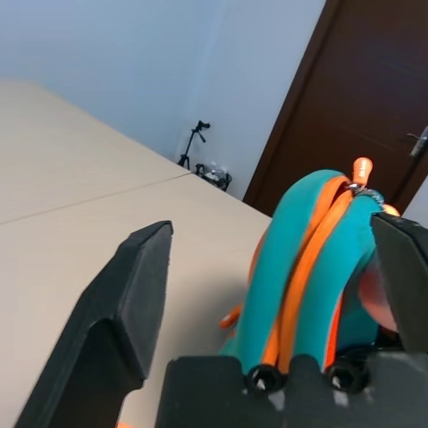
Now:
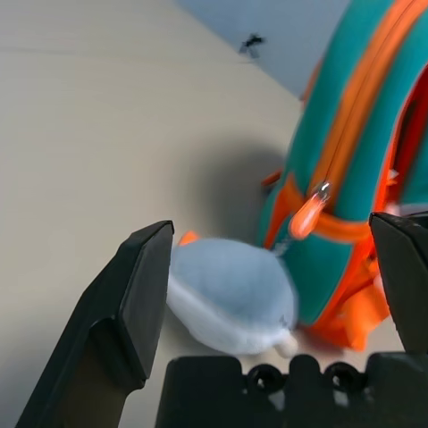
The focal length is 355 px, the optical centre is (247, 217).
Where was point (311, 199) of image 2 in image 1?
hidden
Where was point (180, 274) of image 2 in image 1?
out of view
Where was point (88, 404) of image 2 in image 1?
on the gripper
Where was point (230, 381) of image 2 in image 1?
on the gripper
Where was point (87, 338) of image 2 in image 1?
on the gripper
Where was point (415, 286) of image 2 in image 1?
on the gripper
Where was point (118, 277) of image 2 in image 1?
on the gripper
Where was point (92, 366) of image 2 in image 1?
on the gripper
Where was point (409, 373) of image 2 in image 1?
on the gripper
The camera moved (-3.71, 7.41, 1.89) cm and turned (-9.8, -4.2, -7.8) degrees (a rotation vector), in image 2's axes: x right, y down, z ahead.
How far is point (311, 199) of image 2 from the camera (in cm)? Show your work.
In image 1: hidden, so can't triangulate
Estimated depth ≈ 22.1 cm
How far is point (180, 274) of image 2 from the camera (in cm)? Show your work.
In image 1: out of view, so can't triangulate
Estimated depth ≈ 20.9 cm
